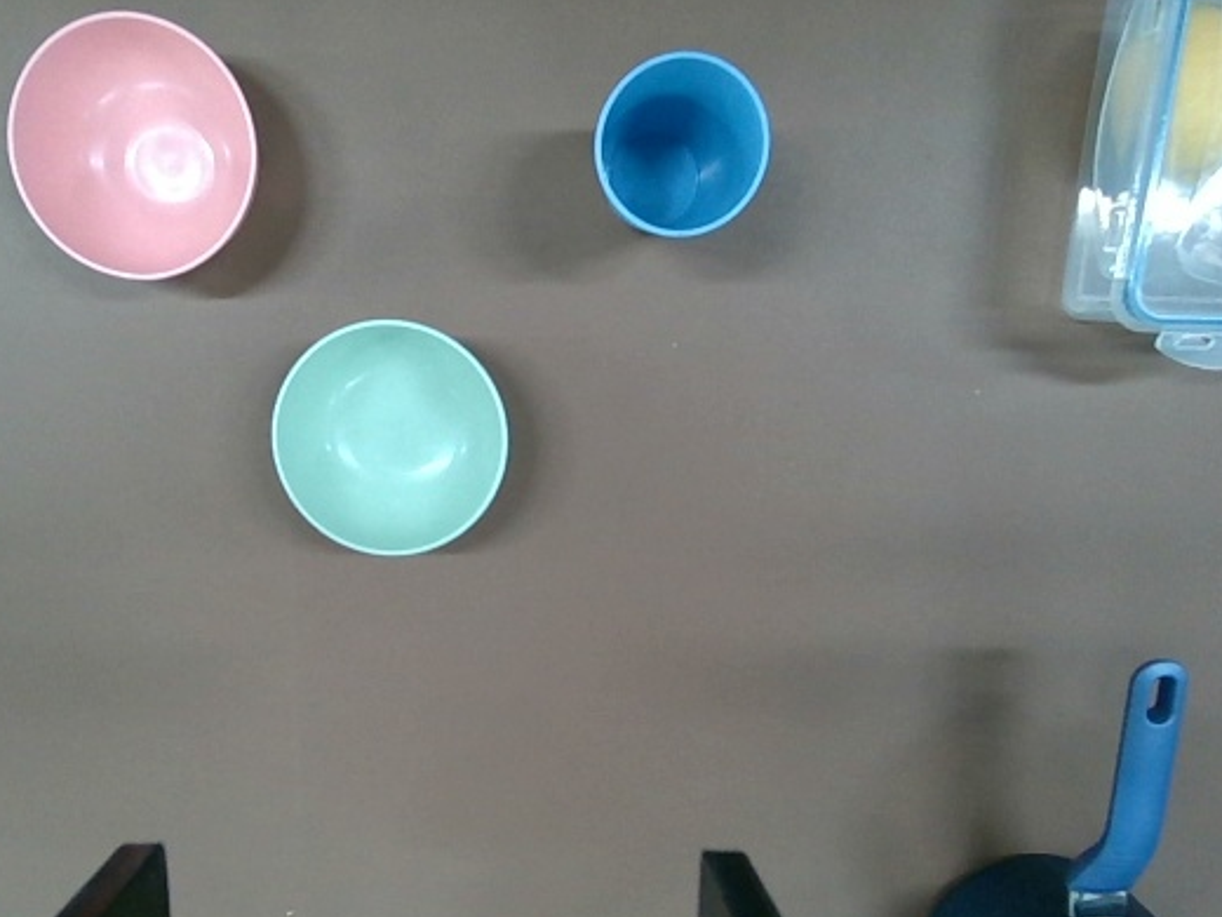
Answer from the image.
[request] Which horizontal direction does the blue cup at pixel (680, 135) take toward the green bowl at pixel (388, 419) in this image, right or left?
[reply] left
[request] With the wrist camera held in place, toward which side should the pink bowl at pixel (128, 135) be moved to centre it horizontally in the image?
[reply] right
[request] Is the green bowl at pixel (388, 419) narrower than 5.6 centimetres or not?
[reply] no
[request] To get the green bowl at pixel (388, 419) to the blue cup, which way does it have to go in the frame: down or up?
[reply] up
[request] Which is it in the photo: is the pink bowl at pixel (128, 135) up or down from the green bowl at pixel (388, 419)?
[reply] up
